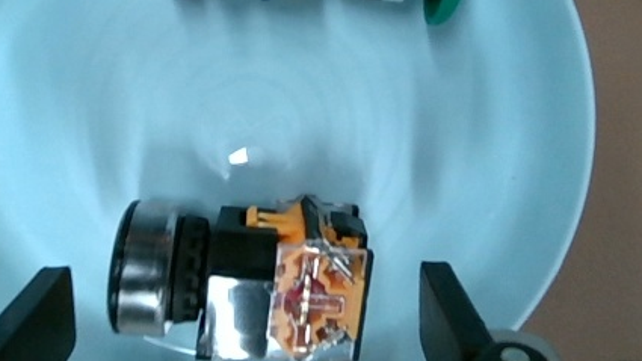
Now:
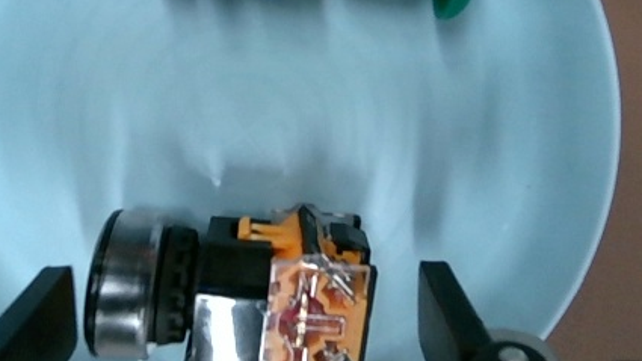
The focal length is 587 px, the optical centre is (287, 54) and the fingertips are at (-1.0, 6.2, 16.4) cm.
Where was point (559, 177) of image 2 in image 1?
[541, 169]
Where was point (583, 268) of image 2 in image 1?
[563, 252]
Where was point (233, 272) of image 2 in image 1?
[242, 256]
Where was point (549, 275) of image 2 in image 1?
[531, 259]
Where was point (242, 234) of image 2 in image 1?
[250, 222]
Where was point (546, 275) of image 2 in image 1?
[529, 259]
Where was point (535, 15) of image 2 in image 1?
[518, 21]
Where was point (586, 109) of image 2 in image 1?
[564, 107]
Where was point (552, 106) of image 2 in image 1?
[533, 104]
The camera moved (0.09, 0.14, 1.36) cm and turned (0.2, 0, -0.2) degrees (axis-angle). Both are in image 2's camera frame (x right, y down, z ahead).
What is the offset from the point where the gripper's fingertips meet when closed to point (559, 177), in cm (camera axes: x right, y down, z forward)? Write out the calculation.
Same point in image 1: (541, 169)
Lens distortion: small
With the camera's turn undone = (541, 169) rotated by (-0.2, 0, 0.2) degrees = (541, 172)
Parallax in x = 541 - 559 = -18 px
Pixels from centre = 541 - 287 = 254 px
Depth = (focal length * move right - pixels from centre * move ahead) / parallax = (587 * 0.09 - 254 * 1.36) / (-18) = (52.83 - 345.44) / (-18) = -292.61 / (-18) = 16.3 cm
Right of the camera = (x - centre x) * depth / focal length = (559 - 287) * 16.3 / 587 = 7.6 cm
Down from the camera = (y - centre y) * depth / focal length = (177 - 54) * 16.3 / 587 = 3.4 cm
Offset = (right, down, depth) - fingertips = (7.6, 3.4, 16.3) - (-1.0, 6.2, 16.4) = (8.6, -2.8, -0.1) cm
Would closing now pinch that exact spot? no
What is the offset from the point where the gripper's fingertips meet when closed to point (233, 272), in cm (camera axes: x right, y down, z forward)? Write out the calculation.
Same point in image 1: (242, 256)
Lens distortion: small
With the camera's turn undone = (242, 256) rotated by (-0.2, 0, 0.2) degrees = (241, 258)
Parallax in y = 258 - 272 = -14 px
Pixels from centre = 258 - 54 = 204 px
Depth = (focal length * move down - pixels from centre * move ahead) / parallax = (587 * 0.14 - 204 * 1.36) / (-14) = (82.18 - 277.44) / (-14) = -195.26 / (-14) = 13.9 cm
Right of the camera = (x - centre x) * depth / focal length = (233 - 287) * 13.9 / 587 = -1.3 cm
Down from the camera = (y - centre y) * depth / focal length = (272 - 54) * 13.9 / 587 = 5.2 cm
Offset = (right, down, depth) - fingertips = (-1.3, 5.2, 13.9) - (-1.0, 6.2, 16.4) = (-0.3, -1.0, -2.5) cm
Would closing now pinch that exact spot? maybe
